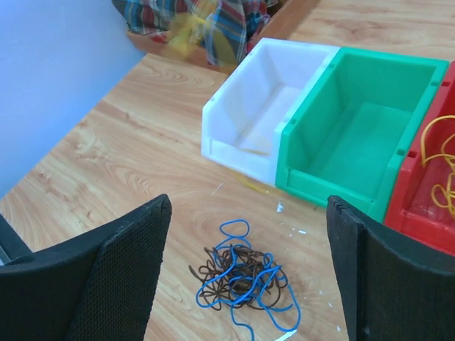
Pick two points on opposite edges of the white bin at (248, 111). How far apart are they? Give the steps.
Actual size ≈ 18.4 cm
Opposite edges: (229, 167), (288, 41)
Size in the image = √((288 − 229)² + (167 − 41)²) = 139 px
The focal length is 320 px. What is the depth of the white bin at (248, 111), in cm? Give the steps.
Depth = focal length × actual size ÷ size in the image = 320 × 18.4 ÷ 139 = 42.4 cm
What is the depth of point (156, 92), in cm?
59.4
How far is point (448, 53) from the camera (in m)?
0.425
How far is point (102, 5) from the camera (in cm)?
63.0
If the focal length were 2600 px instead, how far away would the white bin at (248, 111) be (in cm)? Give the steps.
Depth = focal length × actual size ÷ size in the image = 2600 × 18.4 ÷ 139 = 344.2 cm
